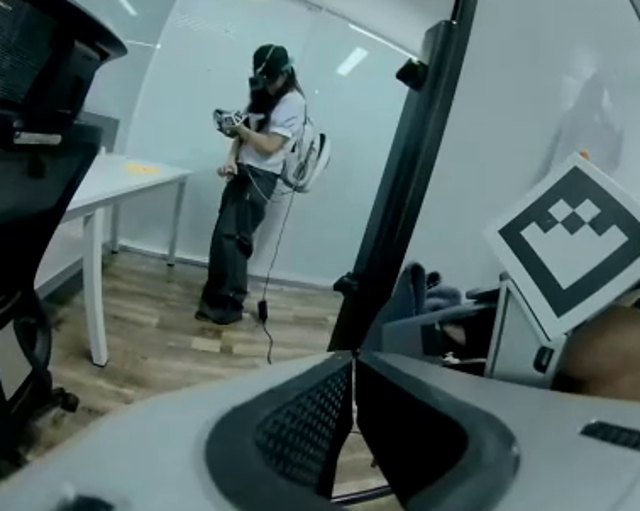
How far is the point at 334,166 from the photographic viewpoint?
2051 millimetres

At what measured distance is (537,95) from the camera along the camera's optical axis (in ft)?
0.674

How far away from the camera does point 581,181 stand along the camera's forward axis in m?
0.074

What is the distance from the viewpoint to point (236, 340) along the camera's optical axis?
56.54 inches

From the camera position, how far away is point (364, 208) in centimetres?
221.5

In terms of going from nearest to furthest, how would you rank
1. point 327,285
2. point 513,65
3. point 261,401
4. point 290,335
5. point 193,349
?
point 261,401 → point 513,65 → point 193,349 → point 290,335 → point 327,285

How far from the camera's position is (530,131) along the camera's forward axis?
8.64 inches

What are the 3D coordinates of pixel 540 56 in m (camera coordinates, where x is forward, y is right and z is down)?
(0.188, 0.265, -0.241)

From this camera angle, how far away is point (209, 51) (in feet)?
5.147

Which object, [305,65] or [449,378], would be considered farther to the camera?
[305,65]

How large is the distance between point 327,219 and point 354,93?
110.4 cm

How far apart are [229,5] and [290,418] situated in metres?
2.539

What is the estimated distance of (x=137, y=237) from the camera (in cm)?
190.0

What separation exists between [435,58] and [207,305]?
1643mm

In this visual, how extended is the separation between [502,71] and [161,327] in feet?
5.510

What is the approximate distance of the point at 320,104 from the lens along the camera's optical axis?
1.865m

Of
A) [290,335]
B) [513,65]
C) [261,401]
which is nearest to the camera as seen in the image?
[261,401]

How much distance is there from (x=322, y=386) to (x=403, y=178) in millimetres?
174

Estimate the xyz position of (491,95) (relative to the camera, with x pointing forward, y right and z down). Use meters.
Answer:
(0.196, 0.173, -0.163)

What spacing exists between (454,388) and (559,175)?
10.3 centimetres

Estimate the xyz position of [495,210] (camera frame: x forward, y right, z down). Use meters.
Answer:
(0.244, 0.196, -0.048)

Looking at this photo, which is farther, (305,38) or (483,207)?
(305,38)
